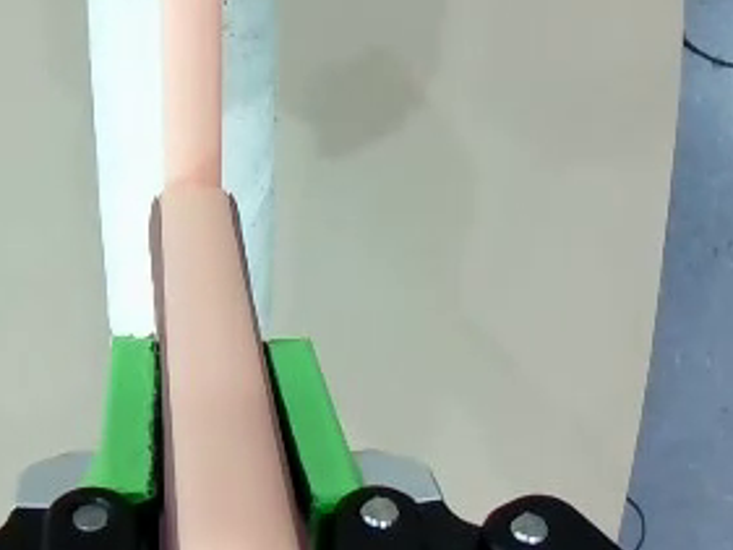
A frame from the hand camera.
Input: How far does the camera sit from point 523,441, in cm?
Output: 37.6cm
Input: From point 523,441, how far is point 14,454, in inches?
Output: 9.1in
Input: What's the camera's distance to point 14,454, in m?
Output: 0.421m
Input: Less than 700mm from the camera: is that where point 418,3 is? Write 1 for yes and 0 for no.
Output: 1
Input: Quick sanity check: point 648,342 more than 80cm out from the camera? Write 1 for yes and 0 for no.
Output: 0
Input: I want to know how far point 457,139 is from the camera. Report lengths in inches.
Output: 12.8in
